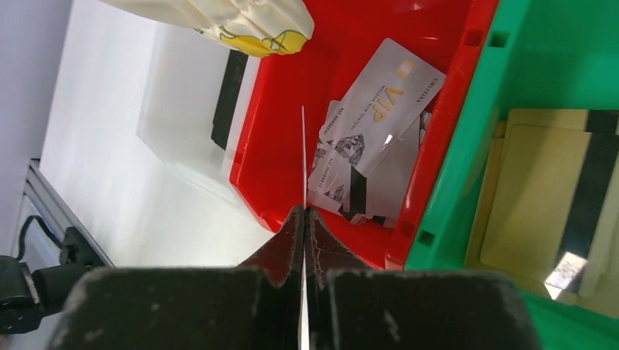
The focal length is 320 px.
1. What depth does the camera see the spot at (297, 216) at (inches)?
approx. 5.0 inches
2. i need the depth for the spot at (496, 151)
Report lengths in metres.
approx. 0.188 metres
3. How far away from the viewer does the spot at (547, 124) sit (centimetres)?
approx. 17.3 centimetres
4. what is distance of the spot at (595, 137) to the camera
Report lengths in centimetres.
approx. 16.3 centimetres
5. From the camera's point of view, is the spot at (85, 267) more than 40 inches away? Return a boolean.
false
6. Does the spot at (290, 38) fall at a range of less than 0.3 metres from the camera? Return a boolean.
true
